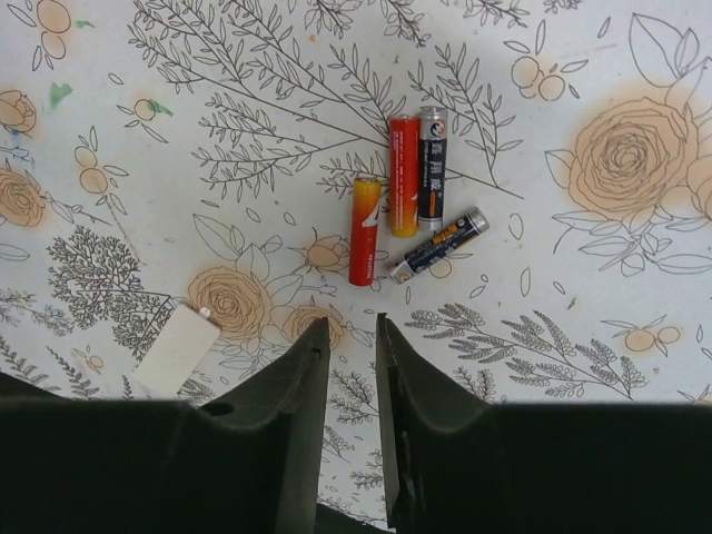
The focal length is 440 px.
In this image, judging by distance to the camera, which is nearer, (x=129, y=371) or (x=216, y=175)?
(x=216, y=175)

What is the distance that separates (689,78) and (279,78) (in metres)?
0.14

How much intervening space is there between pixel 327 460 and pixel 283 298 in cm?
10.2

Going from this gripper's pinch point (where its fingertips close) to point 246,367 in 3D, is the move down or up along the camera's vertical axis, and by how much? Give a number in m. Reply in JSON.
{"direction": "down", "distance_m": 0.029}

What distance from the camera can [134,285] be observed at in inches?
8.11

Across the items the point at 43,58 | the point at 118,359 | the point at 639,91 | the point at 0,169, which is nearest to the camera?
the point at 639,91

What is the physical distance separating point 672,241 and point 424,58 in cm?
11.4

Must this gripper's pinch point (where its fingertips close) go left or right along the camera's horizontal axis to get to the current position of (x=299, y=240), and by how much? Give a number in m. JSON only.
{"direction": "left", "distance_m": 0.022}

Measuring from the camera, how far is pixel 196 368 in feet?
0.73

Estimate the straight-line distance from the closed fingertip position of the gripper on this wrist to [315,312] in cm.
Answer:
5.2

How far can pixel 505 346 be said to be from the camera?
0.19 m

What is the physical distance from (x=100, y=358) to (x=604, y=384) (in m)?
0.25

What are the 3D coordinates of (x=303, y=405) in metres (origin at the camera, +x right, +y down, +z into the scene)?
(-0.010, 0.025, 0.083)

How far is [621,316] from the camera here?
178 millimetres

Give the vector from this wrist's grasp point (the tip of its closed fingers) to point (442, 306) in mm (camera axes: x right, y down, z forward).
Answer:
(38, -4, 38)

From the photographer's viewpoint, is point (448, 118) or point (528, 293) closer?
point (448, 118)

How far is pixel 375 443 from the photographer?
9.00 inches

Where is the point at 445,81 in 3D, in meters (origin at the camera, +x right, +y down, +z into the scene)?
(0.031, -0.065, 0.149)

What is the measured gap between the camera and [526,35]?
14.0cm

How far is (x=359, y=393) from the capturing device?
0.21m

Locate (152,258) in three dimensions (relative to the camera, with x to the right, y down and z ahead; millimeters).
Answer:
(-93, -6, 198)

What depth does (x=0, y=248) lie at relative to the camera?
0.682 ft

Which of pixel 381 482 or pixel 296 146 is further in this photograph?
pixel 381 482

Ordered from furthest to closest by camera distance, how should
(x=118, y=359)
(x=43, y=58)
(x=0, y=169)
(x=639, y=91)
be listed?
(x=118, y=359) > (x=0, y=169) > (x=43, y=58) > (x=639, y=91)

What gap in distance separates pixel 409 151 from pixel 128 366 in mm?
184

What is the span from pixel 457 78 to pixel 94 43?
13.4 cm

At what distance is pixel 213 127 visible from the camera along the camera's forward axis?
0.17 meters
